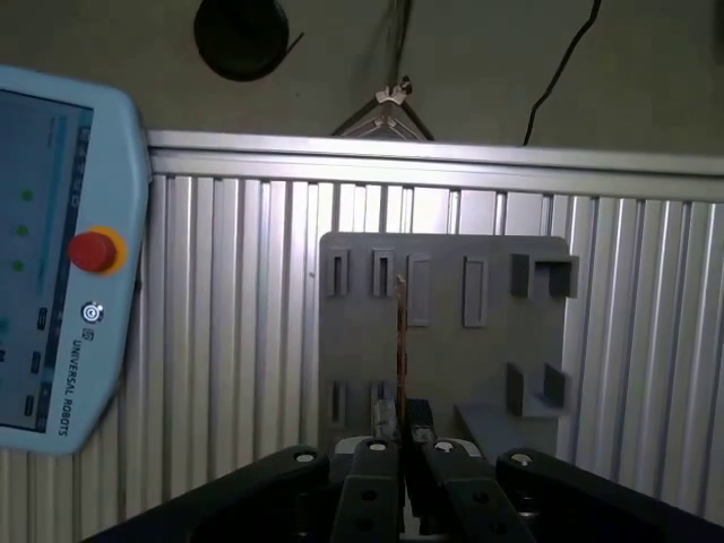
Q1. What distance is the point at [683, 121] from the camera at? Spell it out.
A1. One thousand one hundred forty-seven millimetres.

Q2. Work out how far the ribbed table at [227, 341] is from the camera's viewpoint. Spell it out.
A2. Three hundred eighty-one millimetres.

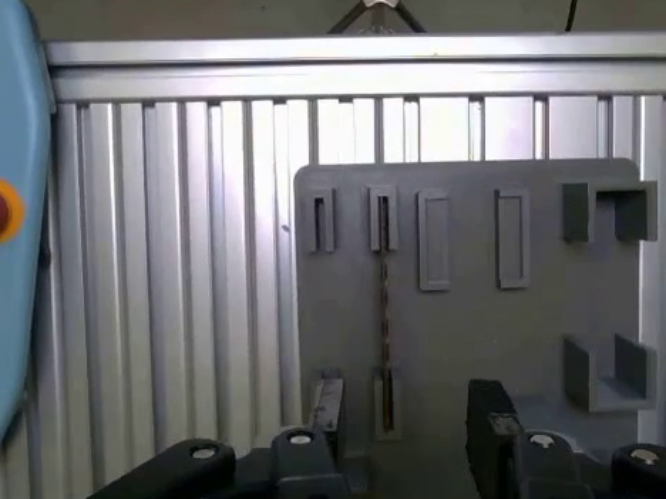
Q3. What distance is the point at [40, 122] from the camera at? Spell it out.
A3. Three hundred fourteen millimetres.

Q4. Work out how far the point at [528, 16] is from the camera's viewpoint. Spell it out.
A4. One thousand eighty-seven millimetres.

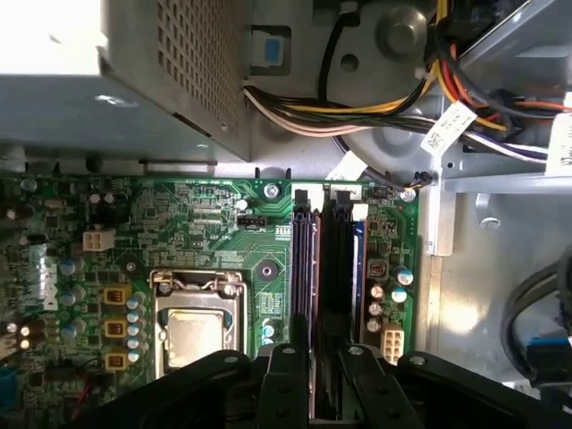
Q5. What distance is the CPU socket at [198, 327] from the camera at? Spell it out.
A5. One hundred ninety-one millimetres.

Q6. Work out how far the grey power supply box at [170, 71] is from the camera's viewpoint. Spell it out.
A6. Sixty-nine millimetres.

